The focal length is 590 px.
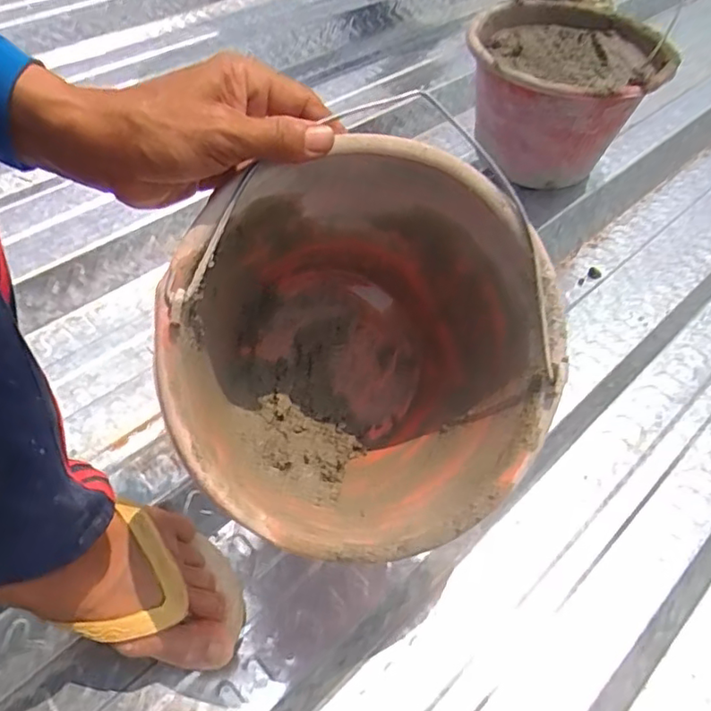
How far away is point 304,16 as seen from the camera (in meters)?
1.173

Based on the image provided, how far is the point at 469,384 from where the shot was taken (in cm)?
45.6

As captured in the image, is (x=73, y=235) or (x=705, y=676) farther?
(x=73, y=235)

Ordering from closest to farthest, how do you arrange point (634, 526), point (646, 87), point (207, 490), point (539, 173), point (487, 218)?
point (207, 490) → point (487, 218) → point (634, 526) → point (646, 87) → point (539, 173)

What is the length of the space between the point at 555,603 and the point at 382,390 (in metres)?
0.213

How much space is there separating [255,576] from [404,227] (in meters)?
0.319

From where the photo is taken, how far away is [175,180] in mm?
325

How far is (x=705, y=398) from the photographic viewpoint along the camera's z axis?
0.591 metres

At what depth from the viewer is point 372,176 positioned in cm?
38.6

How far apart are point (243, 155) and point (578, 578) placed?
1.312 ft

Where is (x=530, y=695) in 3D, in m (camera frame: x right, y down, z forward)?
(0.123, 0.239, 0.416)

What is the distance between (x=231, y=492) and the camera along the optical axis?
329 millimetres

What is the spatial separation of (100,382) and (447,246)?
398 millimetres

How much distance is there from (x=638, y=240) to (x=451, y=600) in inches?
23.60

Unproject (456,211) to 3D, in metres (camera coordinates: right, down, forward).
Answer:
(0.067, -0.096, 0.398)

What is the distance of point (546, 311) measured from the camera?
374 millimetres

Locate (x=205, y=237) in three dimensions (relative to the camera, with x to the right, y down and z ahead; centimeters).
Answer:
(-8.5, -6.7, 33.5)

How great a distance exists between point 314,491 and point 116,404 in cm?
24.8

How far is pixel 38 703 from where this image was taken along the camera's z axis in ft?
1.417

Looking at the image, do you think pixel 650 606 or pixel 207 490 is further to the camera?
pixel 650 606

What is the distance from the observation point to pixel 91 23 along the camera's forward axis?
3.891 feet

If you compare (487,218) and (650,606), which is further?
(650,606)

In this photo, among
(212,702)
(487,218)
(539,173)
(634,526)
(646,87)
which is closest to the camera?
(487,218)
